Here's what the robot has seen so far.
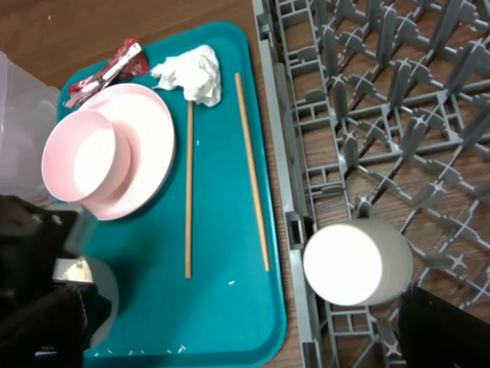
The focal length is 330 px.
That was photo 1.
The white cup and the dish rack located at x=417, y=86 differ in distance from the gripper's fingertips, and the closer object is the white cup.
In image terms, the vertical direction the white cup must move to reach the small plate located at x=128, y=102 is up.
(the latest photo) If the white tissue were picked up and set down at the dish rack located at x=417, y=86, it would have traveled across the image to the right.
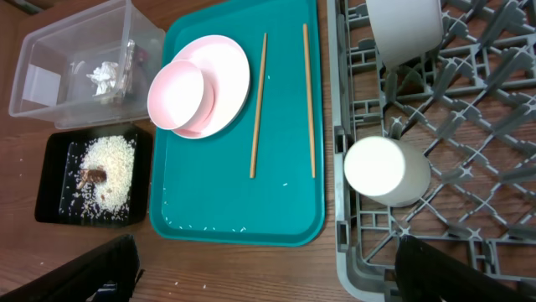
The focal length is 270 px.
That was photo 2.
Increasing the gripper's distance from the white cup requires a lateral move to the left.
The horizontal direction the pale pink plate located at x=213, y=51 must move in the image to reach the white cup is right.
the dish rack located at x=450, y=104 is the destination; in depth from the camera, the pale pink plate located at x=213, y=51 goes closer
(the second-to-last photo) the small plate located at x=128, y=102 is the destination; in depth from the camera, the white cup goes farther
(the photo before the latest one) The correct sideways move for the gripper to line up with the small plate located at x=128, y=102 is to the left.
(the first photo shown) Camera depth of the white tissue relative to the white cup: farther.
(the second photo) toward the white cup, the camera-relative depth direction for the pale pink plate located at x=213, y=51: closer
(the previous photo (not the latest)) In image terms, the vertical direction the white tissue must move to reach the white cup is down.
